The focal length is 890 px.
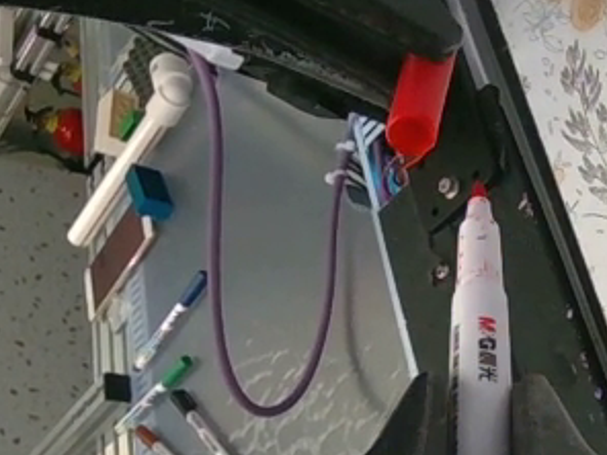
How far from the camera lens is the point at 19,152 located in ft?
9.11

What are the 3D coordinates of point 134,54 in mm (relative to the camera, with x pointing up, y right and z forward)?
(192, -181, 1060)

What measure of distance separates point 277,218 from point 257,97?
0.14 metres

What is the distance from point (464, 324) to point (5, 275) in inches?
95.80

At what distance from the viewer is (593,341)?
1.504ft

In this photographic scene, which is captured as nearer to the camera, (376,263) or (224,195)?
(376,263)

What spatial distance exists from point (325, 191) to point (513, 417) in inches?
23.22

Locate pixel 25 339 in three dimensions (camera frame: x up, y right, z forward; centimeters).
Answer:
(-28.1, -66.9, 236.0)

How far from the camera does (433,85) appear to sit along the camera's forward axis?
8.05 inches

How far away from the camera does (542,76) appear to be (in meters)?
0.53

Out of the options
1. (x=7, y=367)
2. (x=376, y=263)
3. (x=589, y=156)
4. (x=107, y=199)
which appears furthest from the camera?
(x=7, y=367)

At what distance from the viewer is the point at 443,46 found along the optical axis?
20.8cm

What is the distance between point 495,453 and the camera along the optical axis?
10.0cm

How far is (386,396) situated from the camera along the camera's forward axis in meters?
0.58

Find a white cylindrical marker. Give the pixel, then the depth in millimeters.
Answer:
(480,320), 149 millimeters

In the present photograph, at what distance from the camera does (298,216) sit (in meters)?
0.73

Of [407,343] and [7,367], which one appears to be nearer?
[407,343]

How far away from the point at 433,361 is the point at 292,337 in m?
0.17
